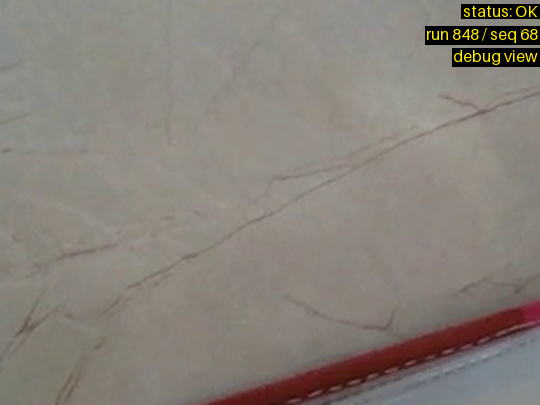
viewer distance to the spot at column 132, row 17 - 4.5 inches.
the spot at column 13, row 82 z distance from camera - 4.3 inches.
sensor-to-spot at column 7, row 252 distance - 4.1 inches.
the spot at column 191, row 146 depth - 4.5 inches.
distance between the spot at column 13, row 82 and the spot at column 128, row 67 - 0.6 inches.
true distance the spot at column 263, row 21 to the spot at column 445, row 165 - 1.4 inches.
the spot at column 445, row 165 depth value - 4.9 inches.
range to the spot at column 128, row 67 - 4.5 inches.
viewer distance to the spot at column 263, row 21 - 4.8 inches.
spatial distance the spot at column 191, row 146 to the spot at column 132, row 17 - 0.8 inches.
